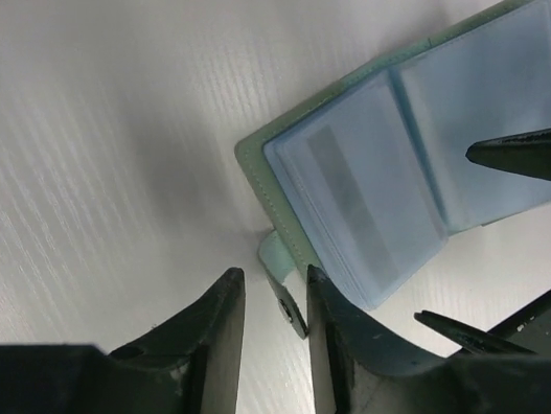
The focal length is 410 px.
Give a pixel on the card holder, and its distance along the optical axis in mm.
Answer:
[423, 139], 194 mm

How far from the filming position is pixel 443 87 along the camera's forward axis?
0.601 feet

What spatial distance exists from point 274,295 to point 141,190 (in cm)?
7.5

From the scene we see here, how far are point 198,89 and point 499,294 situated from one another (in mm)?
223

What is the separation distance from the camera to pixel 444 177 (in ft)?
0.67

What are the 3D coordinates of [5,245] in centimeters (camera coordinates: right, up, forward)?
(-9.1, -1.3, 13.5)

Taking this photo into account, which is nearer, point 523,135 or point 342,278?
point 523,135

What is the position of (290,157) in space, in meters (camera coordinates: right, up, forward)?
(0.006, 0.020, 0.167)

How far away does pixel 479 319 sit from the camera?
25.2 centimetres

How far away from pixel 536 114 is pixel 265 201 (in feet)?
0.42

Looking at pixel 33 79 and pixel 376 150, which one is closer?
pixel 33 79

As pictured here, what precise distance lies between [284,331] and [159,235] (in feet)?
0.25

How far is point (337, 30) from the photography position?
0.579 ft

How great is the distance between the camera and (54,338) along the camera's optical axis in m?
0.15

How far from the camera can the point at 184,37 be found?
0.15m

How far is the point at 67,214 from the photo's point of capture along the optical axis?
0.14m

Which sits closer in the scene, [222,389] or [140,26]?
[222,389]

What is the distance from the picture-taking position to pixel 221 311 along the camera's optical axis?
0.323 feet
